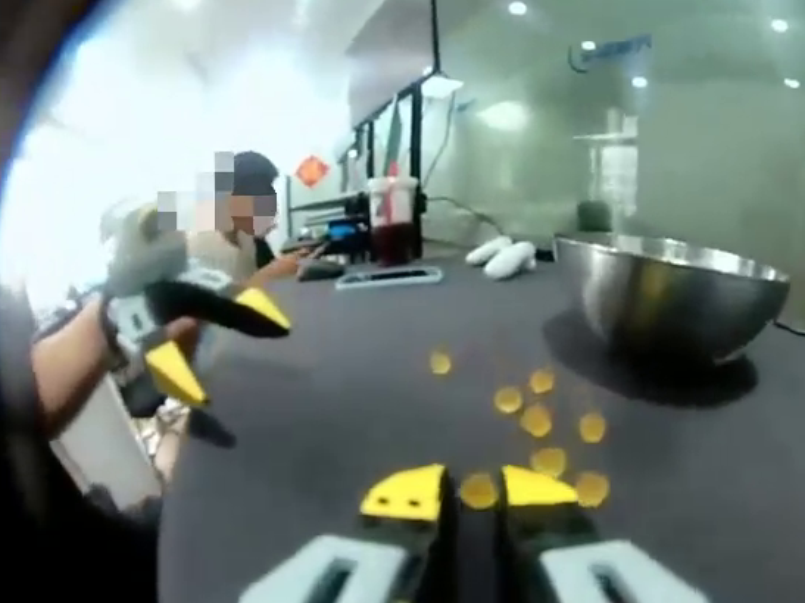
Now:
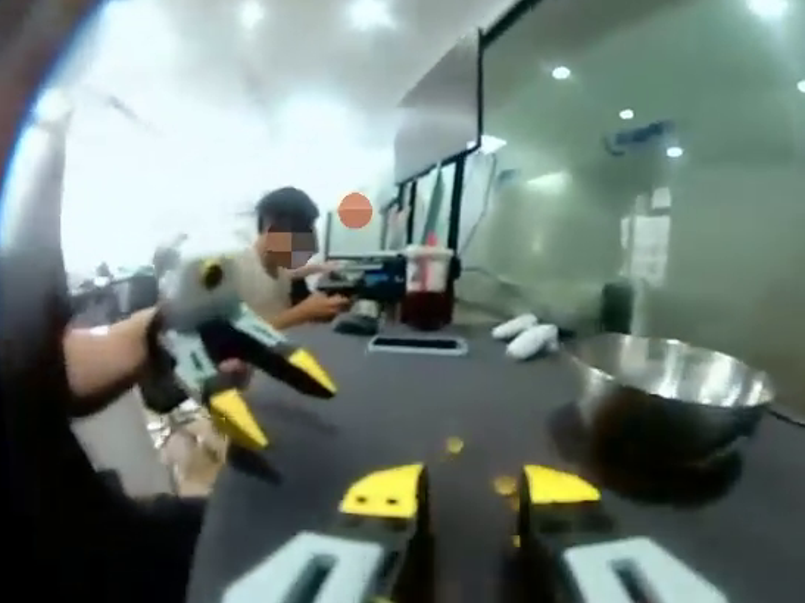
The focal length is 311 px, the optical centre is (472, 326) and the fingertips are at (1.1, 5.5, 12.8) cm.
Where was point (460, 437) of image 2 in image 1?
[446, 355]
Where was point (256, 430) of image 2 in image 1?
[193, 383]
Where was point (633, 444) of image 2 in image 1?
[645, 336]
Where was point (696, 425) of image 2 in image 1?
[719, 302]
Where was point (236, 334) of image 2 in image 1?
[182, 287]
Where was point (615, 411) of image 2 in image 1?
[625, 291]
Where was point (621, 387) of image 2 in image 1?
[630, 258]
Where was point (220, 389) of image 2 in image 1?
[157, 344]
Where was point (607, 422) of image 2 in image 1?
[614, 308]
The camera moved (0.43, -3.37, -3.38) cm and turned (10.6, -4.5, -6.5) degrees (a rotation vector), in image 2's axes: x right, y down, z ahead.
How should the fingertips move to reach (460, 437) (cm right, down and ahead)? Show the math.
Match in image 1: (446, 355)
Lens distortion: too large to triangulate
Depth by eye: about 26.5 cm
Right of the camera: about -1.0 cm
Down from the camera: about 9.9 cm
From the fingertips = (right, down, depth) - fingertips = (-1.0, 9.9, 26.5) - (1.1, 5.5, 12.8) = (-2.1, 4.4, 13.7) cm
If I closed now, would that point be between the fingertips? no
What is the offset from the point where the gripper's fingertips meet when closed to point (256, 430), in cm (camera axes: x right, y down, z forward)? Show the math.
Match in image 1: (193, 383)
Lens distortion: too large to triangulate
Depth by eye: about 14.1 cm
Right of the camera: about -12.5 cm
Down from the camera: about 6.0 cm
From the fingertips = (right, down, depth) - fingertips = (-12.5, 6.0, 14.1) - (1.1, 5.5, 12.8) = (-13.6, 0.5, 1.3) cm
If I closed now, would that point be between the fingertips? no
